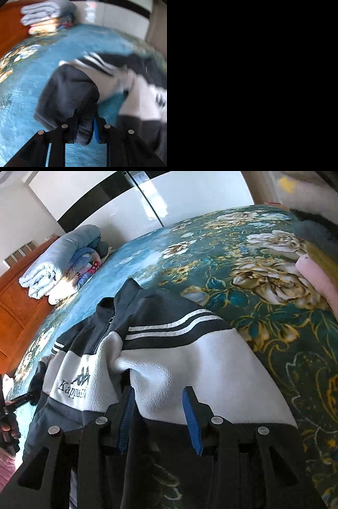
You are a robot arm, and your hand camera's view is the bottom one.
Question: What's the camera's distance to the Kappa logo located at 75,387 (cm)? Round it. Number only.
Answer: 28

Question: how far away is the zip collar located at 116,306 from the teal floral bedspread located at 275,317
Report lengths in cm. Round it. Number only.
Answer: 33

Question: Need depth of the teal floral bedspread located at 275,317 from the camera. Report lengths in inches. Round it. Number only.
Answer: 8

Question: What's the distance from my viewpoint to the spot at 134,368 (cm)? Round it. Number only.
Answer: 19

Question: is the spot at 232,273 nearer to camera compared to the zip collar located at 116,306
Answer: yes

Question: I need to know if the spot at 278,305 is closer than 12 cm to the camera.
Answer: no

